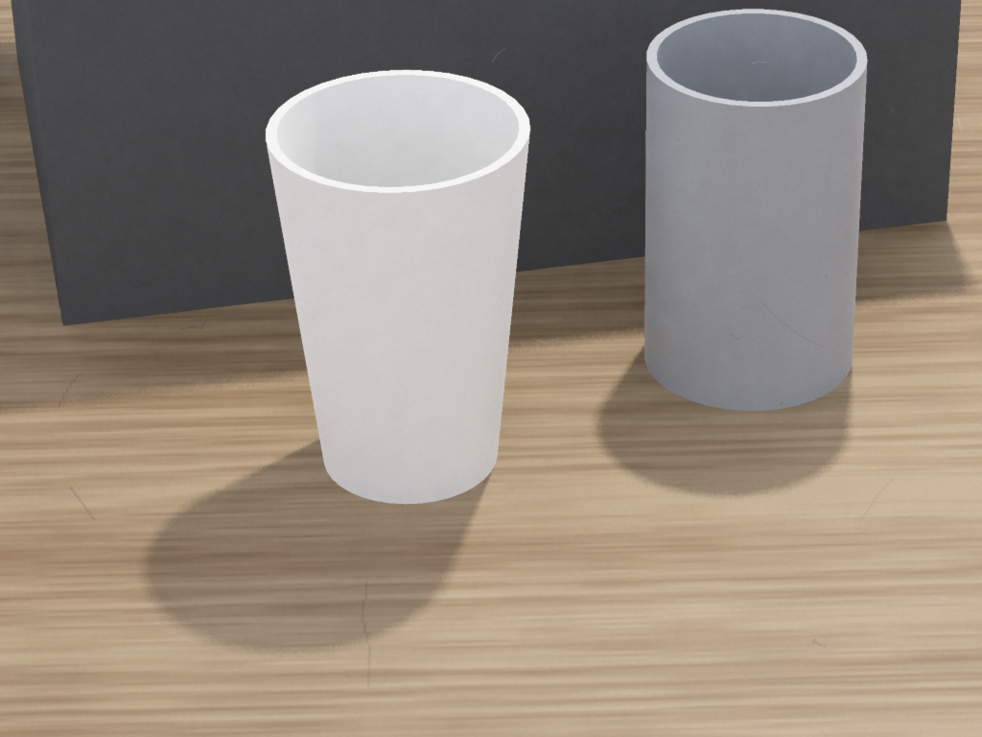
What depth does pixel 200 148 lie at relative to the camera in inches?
38.90

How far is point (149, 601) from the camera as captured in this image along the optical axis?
0.88m

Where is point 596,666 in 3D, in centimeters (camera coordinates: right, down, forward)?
(2.9, 8.1, 85.2)

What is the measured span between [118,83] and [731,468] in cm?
22.6

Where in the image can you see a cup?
(403,272)

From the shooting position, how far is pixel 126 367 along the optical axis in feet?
3.25

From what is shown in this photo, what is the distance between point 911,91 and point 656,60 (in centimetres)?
13.3

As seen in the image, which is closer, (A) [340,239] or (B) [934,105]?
(A) [340,239]

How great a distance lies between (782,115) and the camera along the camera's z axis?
2.975 ft

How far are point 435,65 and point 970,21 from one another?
28.7 centimetres

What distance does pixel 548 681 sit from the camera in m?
0.85

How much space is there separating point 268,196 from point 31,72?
0.293 ft

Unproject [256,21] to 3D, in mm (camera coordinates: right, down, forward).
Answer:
(-73, -108, 969)

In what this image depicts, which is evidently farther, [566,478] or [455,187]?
[566,478]

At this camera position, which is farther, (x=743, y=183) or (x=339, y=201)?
(x=743, y=183)

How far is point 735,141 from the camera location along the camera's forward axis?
91.2 centimetres

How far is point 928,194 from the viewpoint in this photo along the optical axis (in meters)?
1.05

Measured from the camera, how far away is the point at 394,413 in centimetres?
90.0
